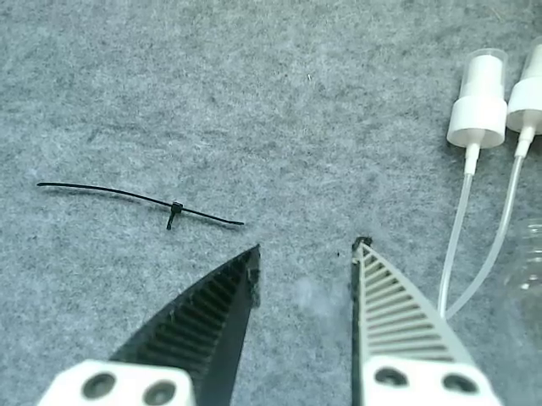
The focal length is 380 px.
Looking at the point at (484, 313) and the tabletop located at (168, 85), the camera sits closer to the point at (484, 313).
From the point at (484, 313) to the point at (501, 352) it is 0.02 m.
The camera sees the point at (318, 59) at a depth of 0.20 m.
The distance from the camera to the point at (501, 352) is 0.17 m.
